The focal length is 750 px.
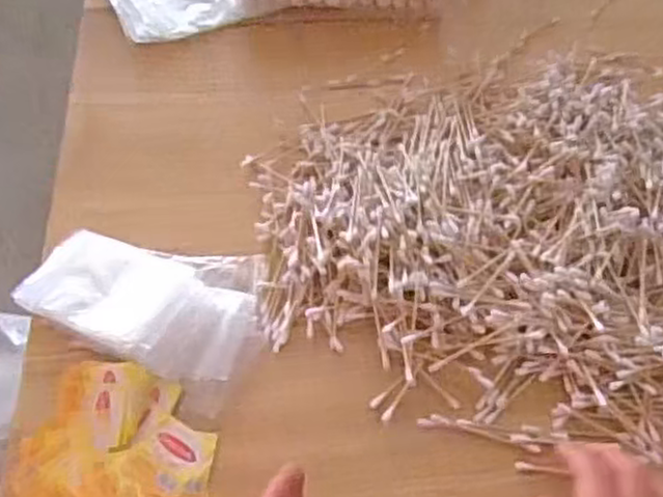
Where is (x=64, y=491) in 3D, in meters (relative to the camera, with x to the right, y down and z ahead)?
(-0.153, 0.140, 0.447)

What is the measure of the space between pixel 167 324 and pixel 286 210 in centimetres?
12.0

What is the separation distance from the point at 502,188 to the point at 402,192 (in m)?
0.08

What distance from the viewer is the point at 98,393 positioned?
1.525 ft

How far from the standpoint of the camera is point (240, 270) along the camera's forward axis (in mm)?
531

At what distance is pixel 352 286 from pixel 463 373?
3.69 inches

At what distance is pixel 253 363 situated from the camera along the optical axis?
491mm

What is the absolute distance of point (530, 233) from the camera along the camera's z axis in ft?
1.72

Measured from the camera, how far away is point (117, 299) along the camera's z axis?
498mm

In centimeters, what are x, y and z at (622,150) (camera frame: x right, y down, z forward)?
(21.7, -7.3, 54.6)

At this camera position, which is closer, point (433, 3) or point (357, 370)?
point (357, 370)

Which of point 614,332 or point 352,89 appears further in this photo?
point 352,89

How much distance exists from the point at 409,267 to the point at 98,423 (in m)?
0.22

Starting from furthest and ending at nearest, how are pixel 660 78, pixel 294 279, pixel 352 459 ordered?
pixel 660 78 → pixel 294 279 → pixel 352 459

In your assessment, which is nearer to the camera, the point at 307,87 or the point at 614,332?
the point at 614,332

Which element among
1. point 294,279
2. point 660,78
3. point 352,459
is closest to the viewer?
point 352,459

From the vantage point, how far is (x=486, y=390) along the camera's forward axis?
1.558 ft

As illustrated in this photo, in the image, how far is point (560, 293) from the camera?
486 mm

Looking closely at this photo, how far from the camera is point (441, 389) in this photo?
47.7 centimetres

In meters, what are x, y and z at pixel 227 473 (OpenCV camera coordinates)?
(-0.061, 0.135, 0.456)

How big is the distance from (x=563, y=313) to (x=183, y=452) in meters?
0.26

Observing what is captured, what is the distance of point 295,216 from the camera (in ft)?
1.76

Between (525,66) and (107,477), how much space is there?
17.63 inches
